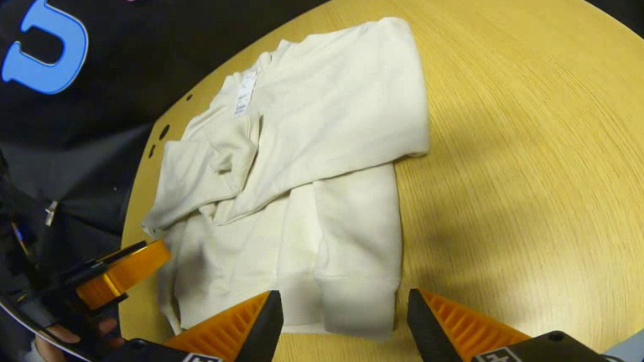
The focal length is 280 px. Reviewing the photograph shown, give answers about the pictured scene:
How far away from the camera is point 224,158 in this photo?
32.0cm

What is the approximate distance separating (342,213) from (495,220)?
0.387ft

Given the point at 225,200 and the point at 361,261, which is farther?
the point at 225,200

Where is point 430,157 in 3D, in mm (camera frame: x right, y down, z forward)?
(89, -22, 209)

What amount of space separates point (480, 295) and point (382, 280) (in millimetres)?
71

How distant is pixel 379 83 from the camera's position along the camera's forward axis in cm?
25.1

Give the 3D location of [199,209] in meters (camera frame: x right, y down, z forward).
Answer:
(-0.169, 0.043, 0.342)

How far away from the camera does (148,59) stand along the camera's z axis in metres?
0.51

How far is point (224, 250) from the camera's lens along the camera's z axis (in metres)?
0.30

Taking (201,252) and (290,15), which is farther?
(290,15)

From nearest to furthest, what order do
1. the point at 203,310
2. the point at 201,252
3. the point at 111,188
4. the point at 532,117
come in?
the point at 532,117 < the point at 203,310 < the point at 201,252 < the point at 111,188

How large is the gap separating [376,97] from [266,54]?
333 millimetres

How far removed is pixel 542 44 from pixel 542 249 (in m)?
0.25

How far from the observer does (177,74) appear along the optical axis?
602 mm

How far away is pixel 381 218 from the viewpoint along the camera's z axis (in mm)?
195

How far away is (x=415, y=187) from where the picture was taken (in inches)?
8.09

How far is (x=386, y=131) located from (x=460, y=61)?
134mm

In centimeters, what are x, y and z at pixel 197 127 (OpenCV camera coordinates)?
(-25.7, -12.3, 50.3)

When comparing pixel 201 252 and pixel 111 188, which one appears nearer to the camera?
pixel 201 252

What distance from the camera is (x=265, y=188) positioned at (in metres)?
0.28

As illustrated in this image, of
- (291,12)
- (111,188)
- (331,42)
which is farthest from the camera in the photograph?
(111,188)

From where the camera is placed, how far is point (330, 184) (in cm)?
23.2

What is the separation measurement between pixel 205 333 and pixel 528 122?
0.27 metres
